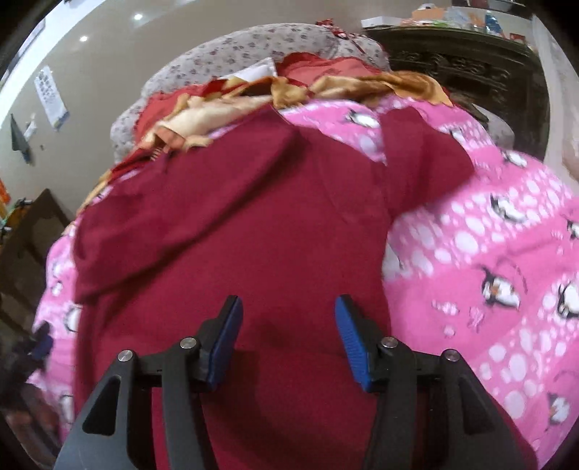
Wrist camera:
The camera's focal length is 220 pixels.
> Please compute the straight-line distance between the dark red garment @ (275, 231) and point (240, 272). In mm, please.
42 mm.
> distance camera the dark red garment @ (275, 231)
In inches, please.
6.9 in.
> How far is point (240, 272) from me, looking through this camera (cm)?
16.0 cm.
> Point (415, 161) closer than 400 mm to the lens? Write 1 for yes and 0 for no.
1
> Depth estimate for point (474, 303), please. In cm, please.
11.5 cm.
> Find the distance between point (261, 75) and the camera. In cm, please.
63.7 cm.
